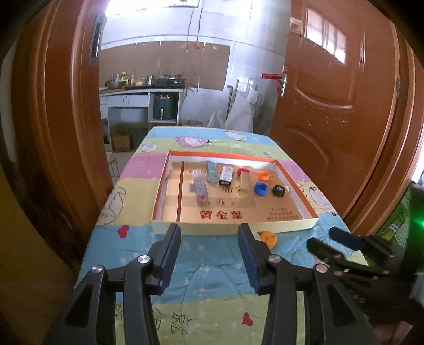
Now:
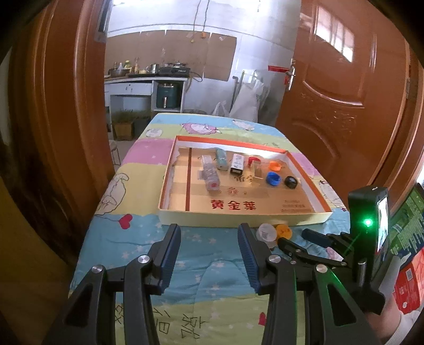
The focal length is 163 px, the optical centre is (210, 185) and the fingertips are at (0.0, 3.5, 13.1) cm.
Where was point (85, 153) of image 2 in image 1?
[85, 169]
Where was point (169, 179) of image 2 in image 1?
[162, 193]
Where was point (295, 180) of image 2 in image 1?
[282, 189]
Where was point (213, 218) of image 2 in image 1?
[202, 227]
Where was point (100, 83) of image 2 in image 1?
[96, 103]
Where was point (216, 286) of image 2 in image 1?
[202, 288]
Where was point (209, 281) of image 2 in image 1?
[196, 283]
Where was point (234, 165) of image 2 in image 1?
[222, 178]
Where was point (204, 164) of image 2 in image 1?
[194, 178]
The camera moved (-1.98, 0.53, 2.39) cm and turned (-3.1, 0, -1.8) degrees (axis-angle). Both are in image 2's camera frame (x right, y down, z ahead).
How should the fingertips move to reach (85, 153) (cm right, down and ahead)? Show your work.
In image 1: (85, 169)
Lens distortion: too large to triangulate
Estimated depth ≈ 18.2 cm
Right of the camera ≈ -18.1 cm
Down from the camera ≈ -4.7 cm
From the fingertips = (right, down, depth) - fingertips = (-18.1, -4.7, 18.2) - (0.0, 3.5, 13.1) = (-18.1, -8.2, 5.1) cm
Would closing now pinch that exact spot? no
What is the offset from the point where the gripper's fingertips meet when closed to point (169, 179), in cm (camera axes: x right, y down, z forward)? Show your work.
In image 1: (162, 193)
Lens distortion: small
Without the rotation = (162, 193) rotated by (3.1, 0, 1.8) degrees = (162, 183)
Shift in x = 162 - 169 = -7 px, too small to triangulate
Estimated depth ≈ 27.7 cm
Right of the camera ≈ -7.2 cm
Down from the camera ≈ -1.0 cm
From the fingertips = (right, down, depth) - fingertips = (-7.2, -1.0, 27.7) - (0.0, 3.5, 13.1) = (-7.2, -4.5, 14.6) cm
Would closing now pinch that exact spot? no
